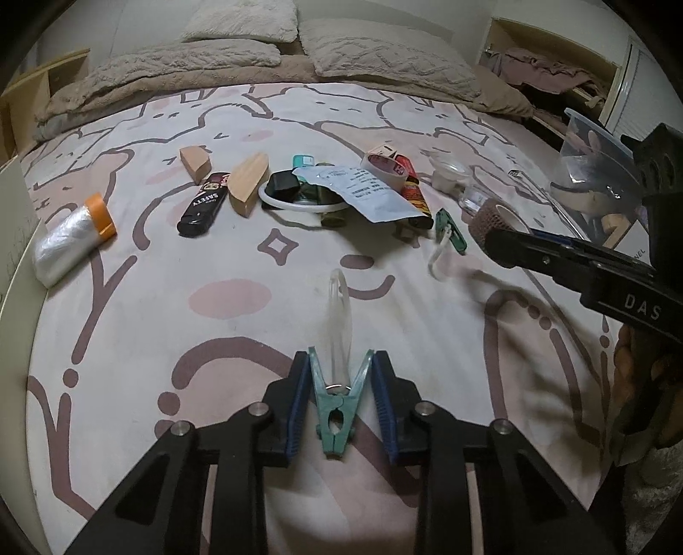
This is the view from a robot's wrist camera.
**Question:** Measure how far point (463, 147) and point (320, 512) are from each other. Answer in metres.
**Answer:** 0.540m.

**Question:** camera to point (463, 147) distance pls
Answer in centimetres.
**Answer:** 39.7cm.

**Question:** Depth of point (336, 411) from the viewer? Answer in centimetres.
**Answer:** 10.9cm.

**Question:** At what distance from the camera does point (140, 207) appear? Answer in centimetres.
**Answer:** 18.7cm.

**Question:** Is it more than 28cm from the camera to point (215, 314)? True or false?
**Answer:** False.

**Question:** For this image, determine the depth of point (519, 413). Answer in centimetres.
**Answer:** 11.8cm.

